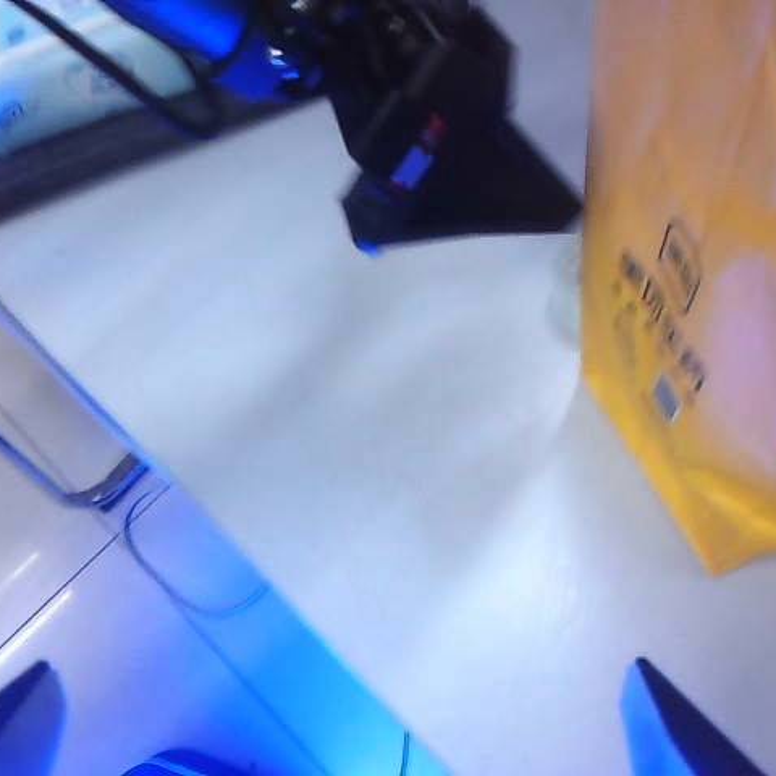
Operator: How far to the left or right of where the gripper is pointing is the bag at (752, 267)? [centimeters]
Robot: 7.8 centimetres right.
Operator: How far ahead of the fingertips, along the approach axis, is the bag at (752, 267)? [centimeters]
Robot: 8.3 centimetres.
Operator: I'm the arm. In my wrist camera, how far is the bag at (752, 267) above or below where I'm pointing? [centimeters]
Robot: 2.2 centimetres up.
